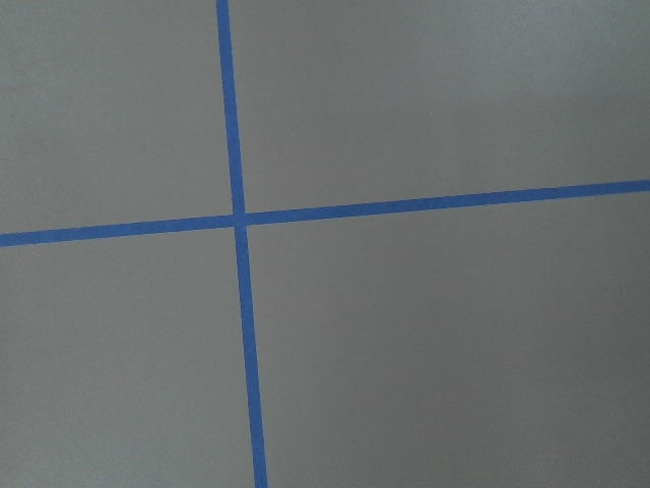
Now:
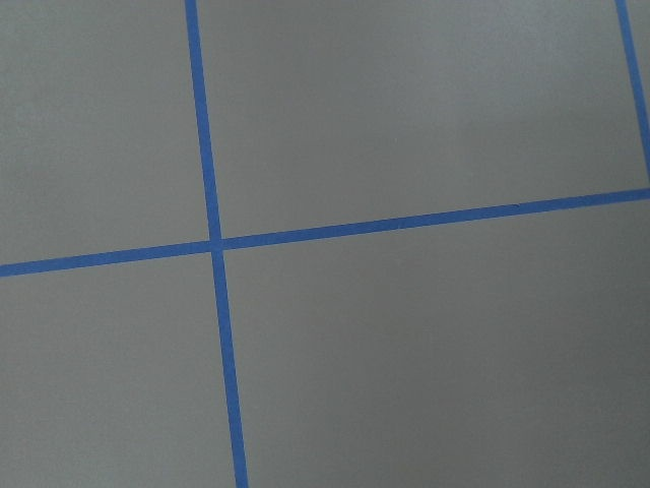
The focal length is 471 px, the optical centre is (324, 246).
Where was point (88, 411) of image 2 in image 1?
[103, 387]
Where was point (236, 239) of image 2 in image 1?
[260, 214]
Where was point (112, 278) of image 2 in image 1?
[130, 250]
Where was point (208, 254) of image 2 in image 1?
[231, 229]
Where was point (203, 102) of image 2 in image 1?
[230, 68]
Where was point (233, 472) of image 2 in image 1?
[251, 455]
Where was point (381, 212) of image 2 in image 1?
[413, 192]
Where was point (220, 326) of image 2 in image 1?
[242, 305]
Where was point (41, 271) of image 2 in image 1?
[56, 241]
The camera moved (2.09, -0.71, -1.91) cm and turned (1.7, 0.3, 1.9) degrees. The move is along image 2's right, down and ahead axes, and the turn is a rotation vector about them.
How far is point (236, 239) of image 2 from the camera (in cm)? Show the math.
Same point in image 1: (260, 214)
Lens distortion: small
Corrected for the turn = (260, 214) rotated by (-1.7, -0.3, -1.9) degrees = (257, 230)
Shift in x = 257 − 236 = 21 px
Pixels from centre = 257 − 324 = -67 px
Depth = (focal length × move right − pixels from centre × move ahead) ÷ shift = (471 × 2.09 − (-67) × (-1.91)) ÷ 21 = (984.39 − 127.97) ÷ 21 = 856.42 ÷ 21 = 40.8 cm
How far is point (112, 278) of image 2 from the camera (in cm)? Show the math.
Same point in image 1: (130, 250)
Lens distortion: small
Corrected for the turn = (130, 250) rotated by (-1.7, -0.3, -1.9) degrees = (127, 270)
Shift in x = 127 − 112 = 15 px
Pixels from centre = 127 − 324 = -197 px
Depth = (focal length × move right − pixels from centre × move ahead) ÷ shift = (471 × 2.09 − (-197) × (-1.91)) ÷ 15 = (984.39 − 376.27) ÷ 15 = 608.12 ÷ 15 = 40.5 cm
